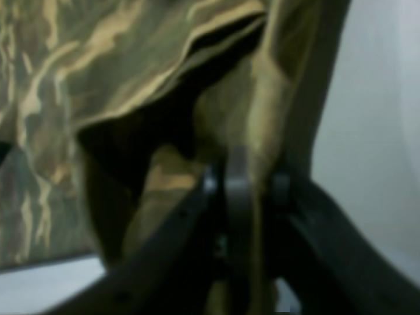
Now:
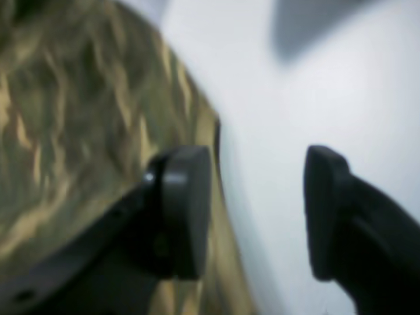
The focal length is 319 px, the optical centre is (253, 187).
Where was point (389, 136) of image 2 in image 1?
out of view
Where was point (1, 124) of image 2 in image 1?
out of view
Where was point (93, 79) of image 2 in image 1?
out of view
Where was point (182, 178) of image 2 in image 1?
moved
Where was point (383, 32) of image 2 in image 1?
out of view
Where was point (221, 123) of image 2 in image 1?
out of view
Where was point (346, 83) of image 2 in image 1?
out of view
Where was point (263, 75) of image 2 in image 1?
out of view
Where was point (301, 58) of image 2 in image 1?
out of view
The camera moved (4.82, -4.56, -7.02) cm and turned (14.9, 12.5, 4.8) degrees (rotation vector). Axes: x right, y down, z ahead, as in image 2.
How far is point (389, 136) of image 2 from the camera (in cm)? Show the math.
In image 1: out of view, so can't triangulate
Depth by eye ≈ 20.1 cm
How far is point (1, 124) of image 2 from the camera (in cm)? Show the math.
In image 1: out of view, so can't triangulate
Depth by eye ≈ 29.2 cm
